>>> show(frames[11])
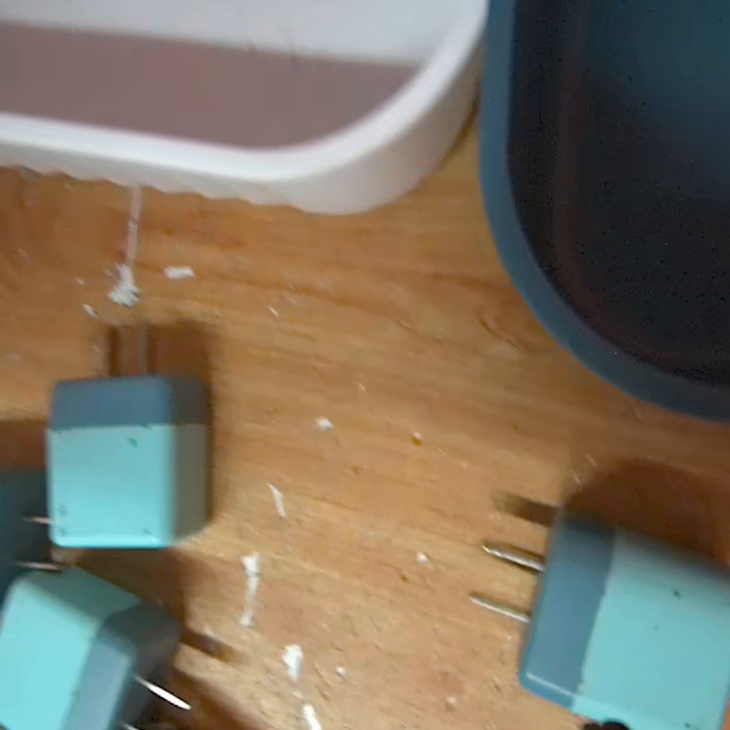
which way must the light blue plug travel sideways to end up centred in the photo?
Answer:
Right.
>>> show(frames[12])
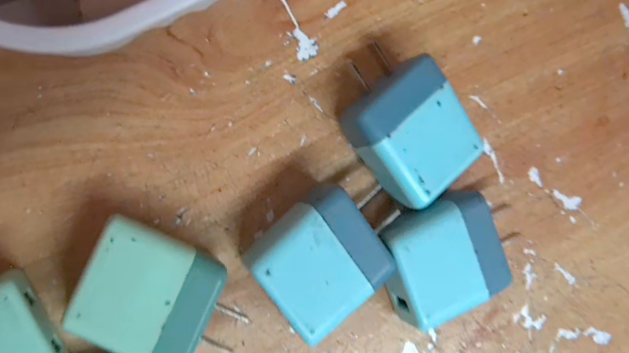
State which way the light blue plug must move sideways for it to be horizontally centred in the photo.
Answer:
Left.
